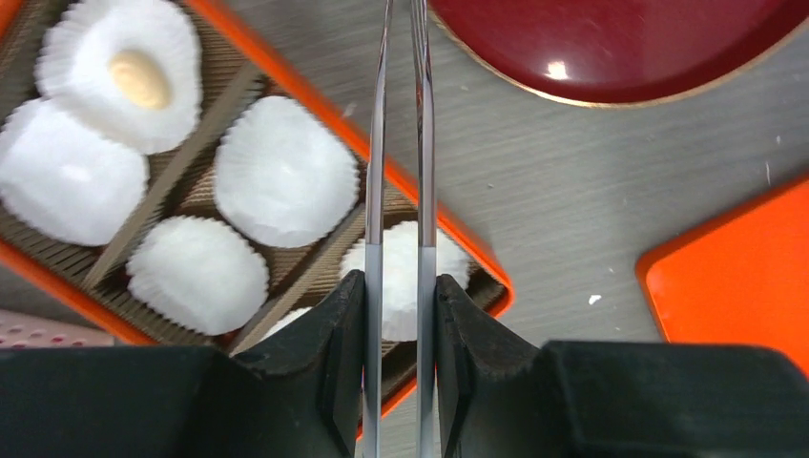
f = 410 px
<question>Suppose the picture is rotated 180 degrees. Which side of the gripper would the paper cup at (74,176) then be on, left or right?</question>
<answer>right</answer>
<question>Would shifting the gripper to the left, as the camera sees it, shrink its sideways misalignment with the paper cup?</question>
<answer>yes</answer>
